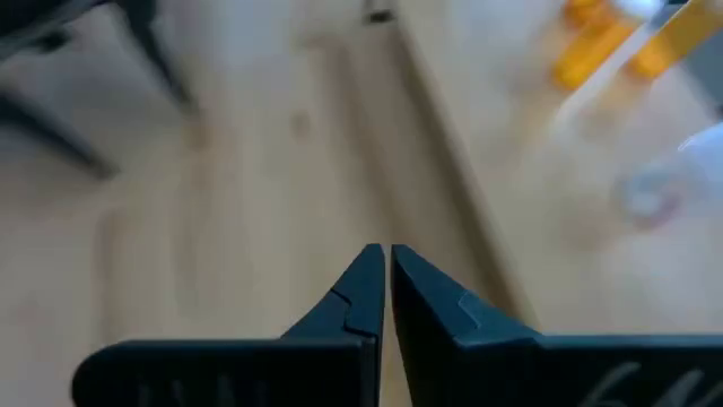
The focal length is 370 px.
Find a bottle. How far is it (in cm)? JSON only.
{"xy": [676, 182], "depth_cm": 21.2}
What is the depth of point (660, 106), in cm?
23.8
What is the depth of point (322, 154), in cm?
24.3
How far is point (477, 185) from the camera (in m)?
0.20
